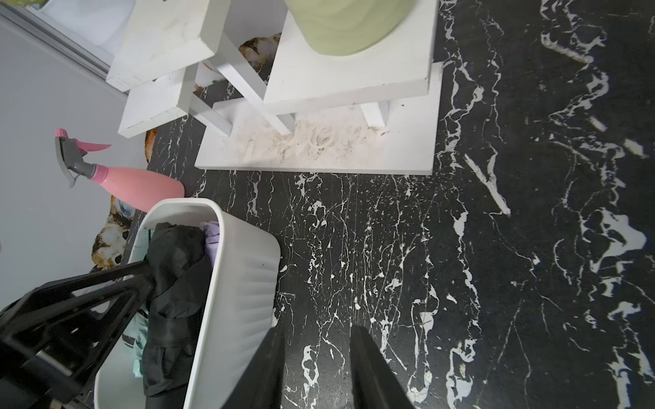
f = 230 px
(1) Which direction and how far sideways to align the fingertips with the white storage box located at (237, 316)? No need to be exact.
Solution: Left: 9 cm.
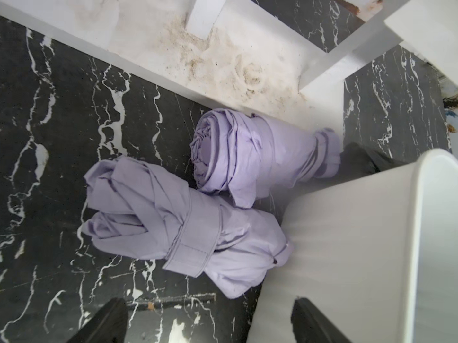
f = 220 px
(2) Which direction and how far sideways to align the fingertips with the purple umbrella located at (156, 219)? No need to be exact.
Solution: Left: 4 cm.
